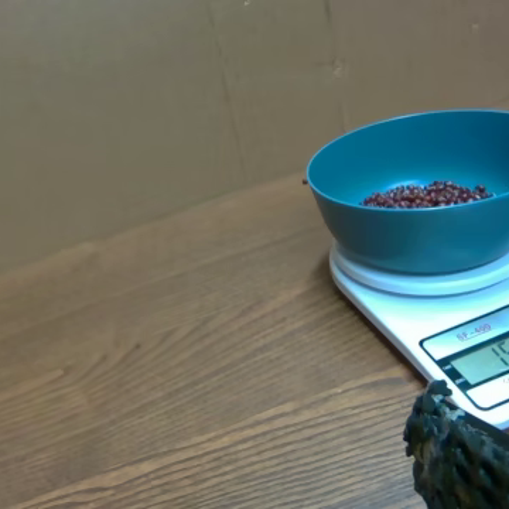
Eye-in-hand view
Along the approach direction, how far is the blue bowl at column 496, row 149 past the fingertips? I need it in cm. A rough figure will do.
29 centimeters
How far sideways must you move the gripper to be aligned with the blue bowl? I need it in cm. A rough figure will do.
right: 23 centimeters
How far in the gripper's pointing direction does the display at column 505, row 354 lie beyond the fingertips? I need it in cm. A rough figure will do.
14 centimeters
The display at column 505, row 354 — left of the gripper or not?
nope
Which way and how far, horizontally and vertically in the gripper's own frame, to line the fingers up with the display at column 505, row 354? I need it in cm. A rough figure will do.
right: 18 centimeters, down: 10 centimeters
